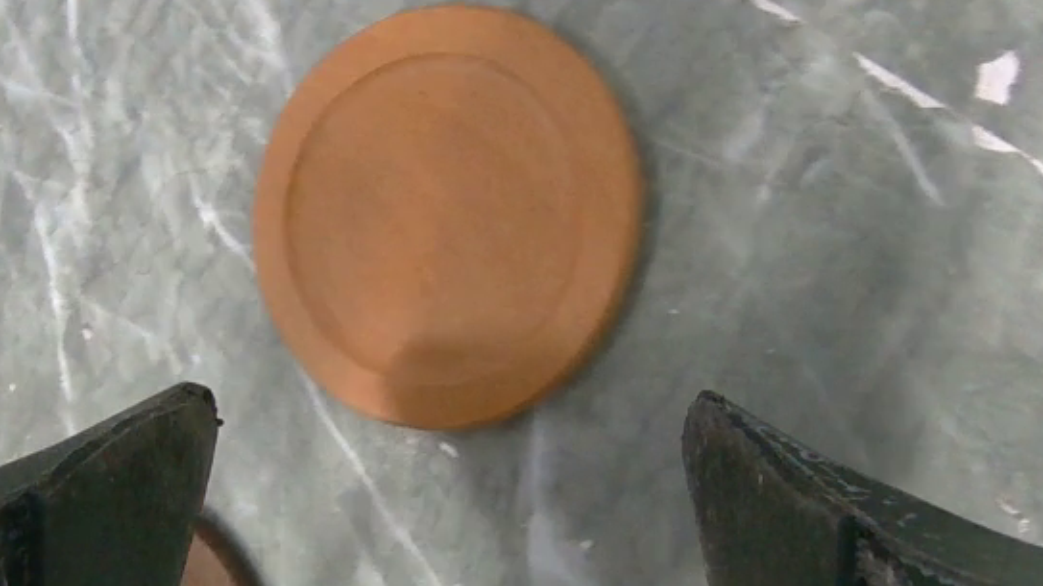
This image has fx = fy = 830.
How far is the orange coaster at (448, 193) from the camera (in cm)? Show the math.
Real size ≈ 8.9 cm
Edges: (448, 6), (448, 427)
Apparent size = 427 − 6 = 421 px
Distance from the camera = focal length × real size / apparent size = 830 × 8.9 / 421 = 17.5 cm
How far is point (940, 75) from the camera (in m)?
0.146
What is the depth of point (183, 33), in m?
0.211
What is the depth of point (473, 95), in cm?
17.3
